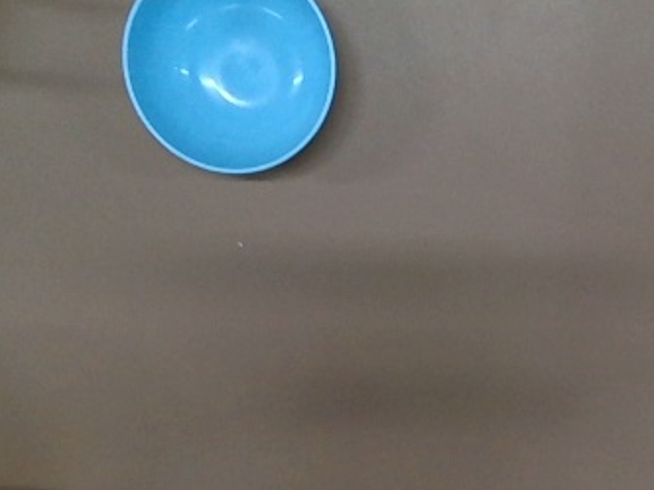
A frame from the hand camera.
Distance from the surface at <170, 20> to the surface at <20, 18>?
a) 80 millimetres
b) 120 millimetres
b)
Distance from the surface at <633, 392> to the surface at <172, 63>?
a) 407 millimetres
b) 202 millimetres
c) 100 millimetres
a)
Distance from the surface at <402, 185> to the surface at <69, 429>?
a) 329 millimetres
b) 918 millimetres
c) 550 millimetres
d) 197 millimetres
a)
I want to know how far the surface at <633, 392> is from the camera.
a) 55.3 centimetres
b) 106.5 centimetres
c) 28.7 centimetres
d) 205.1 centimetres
a)
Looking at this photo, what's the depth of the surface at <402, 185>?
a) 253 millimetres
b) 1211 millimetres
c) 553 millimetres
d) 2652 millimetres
c)
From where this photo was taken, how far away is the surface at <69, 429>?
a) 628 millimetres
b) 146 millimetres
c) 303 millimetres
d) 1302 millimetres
a)
